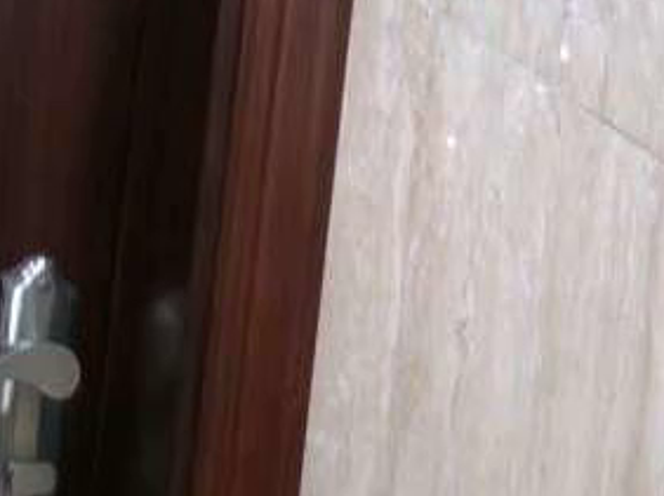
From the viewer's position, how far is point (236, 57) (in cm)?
43.8

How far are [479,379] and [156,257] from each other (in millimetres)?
253

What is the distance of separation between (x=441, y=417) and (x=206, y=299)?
0.670ft

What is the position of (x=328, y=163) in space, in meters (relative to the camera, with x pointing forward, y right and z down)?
(0.456, -0.002, -0.037)

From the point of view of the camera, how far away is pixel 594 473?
671 mm

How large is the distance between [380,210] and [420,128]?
56 millimetres

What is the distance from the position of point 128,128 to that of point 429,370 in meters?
0.238

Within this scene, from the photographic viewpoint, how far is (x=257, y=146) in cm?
43.5

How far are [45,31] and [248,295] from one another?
17.5 cm

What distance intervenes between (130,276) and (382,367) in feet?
0.555

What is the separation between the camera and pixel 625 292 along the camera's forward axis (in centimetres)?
70.2

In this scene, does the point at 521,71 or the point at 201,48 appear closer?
the point at 201,48

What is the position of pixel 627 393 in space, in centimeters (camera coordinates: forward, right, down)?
(70.7, 27.8, 10.3)

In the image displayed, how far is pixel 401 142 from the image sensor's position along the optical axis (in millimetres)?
522

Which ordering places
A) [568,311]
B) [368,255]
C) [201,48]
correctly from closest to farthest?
[201,48] < [368,255] < [568,311]

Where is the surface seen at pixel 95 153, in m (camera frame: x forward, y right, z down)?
(0.486, -0.148, -0.044)

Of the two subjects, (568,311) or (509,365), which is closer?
(509,365)

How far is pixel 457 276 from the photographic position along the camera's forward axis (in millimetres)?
558

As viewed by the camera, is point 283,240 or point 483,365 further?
point 483,365

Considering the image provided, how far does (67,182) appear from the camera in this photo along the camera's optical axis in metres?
0.475

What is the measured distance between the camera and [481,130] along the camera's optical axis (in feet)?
1.882

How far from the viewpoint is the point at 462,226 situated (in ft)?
1.841

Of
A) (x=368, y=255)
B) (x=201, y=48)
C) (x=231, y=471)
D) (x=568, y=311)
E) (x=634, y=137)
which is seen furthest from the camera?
(x=634, y=137)
